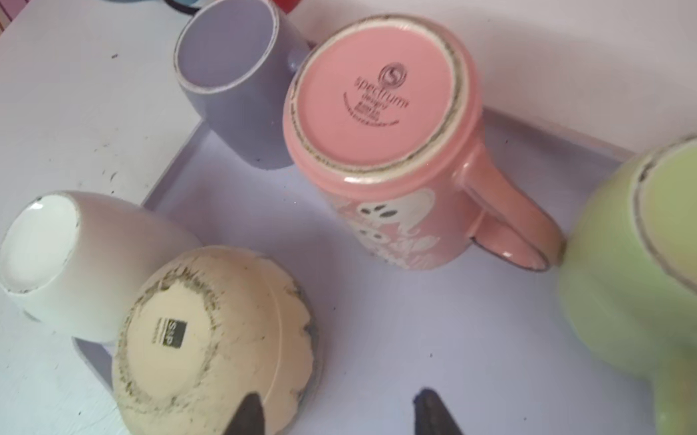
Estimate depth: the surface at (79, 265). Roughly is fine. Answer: 22 centimeters.
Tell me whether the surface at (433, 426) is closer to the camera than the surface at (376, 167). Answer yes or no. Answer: Yes.
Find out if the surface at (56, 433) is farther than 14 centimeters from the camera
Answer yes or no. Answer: Yes.
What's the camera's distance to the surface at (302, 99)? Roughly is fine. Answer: 19 centimeters.
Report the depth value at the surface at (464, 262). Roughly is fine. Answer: 27 centimeters.
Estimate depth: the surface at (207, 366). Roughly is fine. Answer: 20 centimeters.
